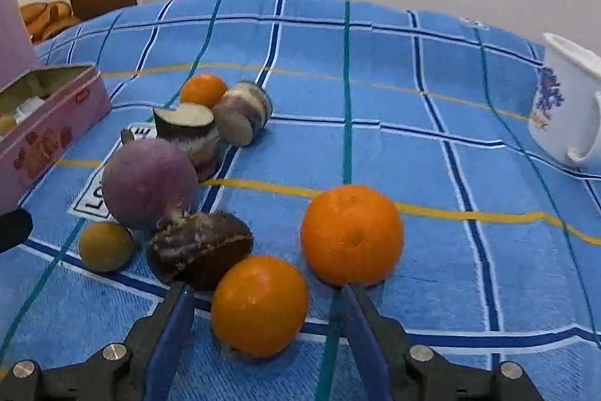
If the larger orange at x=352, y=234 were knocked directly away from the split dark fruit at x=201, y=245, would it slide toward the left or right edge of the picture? right
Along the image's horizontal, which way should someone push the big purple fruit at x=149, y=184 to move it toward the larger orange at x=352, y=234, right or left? right
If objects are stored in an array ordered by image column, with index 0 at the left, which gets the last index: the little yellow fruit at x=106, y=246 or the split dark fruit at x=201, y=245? the split dark fruit
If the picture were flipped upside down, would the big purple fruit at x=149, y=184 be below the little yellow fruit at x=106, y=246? yes
